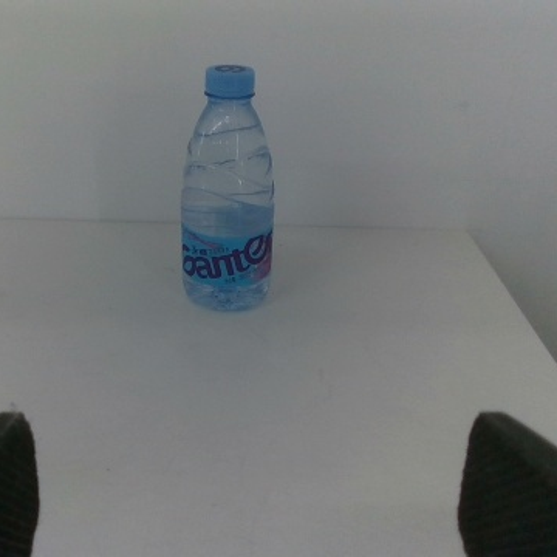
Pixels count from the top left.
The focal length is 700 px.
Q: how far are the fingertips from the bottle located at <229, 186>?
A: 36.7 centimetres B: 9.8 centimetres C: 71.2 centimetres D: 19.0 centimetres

A

